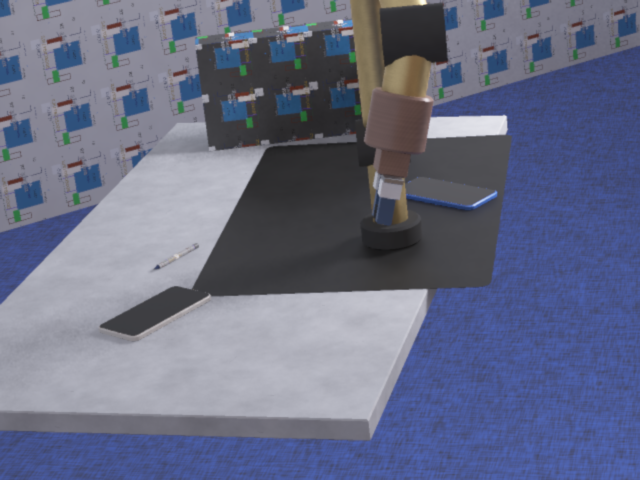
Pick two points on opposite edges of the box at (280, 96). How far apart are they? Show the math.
Actual span ≈ 20.1 cm
Edges: (273, 28), (286, 141)
Span in the image = √((286 - 273)² + (141 - 28)²) = 114 px
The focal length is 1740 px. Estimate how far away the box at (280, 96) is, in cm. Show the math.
Depth = focal length · actual span / span in the image = 1740 · 20.1 / 114 = 306.8 cm
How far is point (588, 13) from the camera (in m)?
6.554
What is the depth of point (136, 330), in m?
2.381
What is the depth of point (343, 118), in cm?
309.2
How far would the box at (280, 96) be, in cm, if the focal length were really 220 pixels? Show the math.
Depth = focal length · actual span / span in the image = 220 · 20.1 / 114 = 38.8 cm
